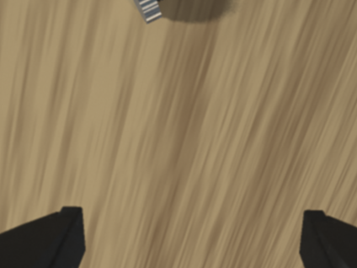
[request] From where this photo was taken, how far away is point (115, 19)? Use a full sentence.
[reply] Judging by eye, point (115, 19) is 20.1 cm from the camera.
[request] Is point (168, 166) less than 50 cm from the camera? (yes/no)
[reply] Yes
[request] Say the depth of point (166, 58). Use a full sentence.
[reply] Point (166, 58) sits 21.4 cm from the camera.
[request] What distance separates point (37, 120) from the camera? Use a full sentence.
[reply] The z-distance from the camera to point (37, 120) is 21.0 cm.
